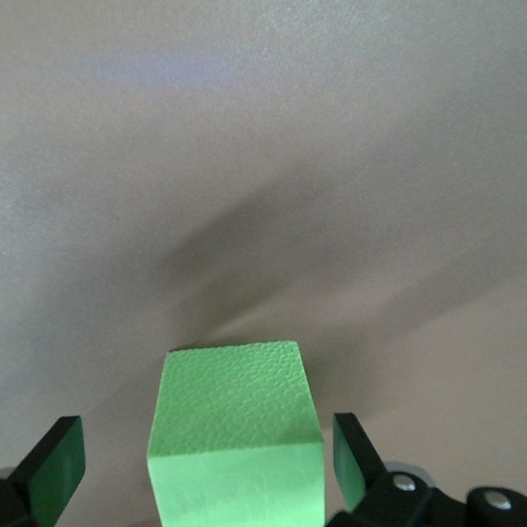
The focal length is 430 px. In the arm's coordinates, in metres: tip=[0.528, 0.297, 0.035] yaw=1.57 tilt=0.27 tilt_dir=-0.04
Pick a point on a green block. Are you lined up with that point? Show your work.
Green block: at (236, 449)
Spot straight below the gripper: (209, 419)
Gap right in the image ~ 0.010 m
Gap up in the image ~ 0.010 m (as if seen from straight overhead; perspective puts the point's pixel below the landing spot)
Image right, in the arm's axes = (cos(yaw), sin(yaw)) = (cos(1.57), sin(1.57)) = (0.001, 1.000)
Image up, in the arm's axes = (-sin(yaw), cos(yaw)) = (-1.000, 0.001)
Move = gap right * image right + gap up * image up = 0.010 * (0.001, 1.000) + 0.010 * (-1.000, 0.001) = (-0.010, 0.010) m
New position = tip + move = (0.528, 0.297) + (-0.010, 0.010) = (0.518, 0.307) m
Length of the move = sqrt((-0.010)**2 + 0.010**2) = 0.014 m
Lined up (within 0.02 m)? 0.014 < 0.02, so yes
